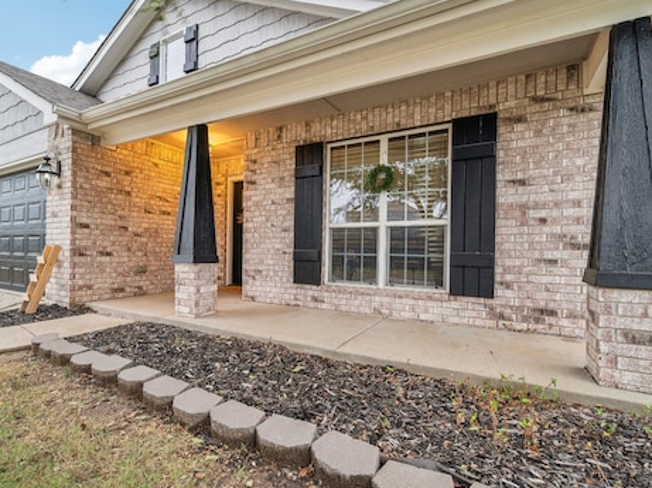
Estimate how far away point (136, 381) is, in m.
2.359
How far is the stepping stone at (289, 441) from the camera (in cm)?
164.6
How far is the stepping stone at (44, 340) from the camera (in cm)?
323.2
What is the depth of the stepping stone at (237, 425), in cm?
180.2
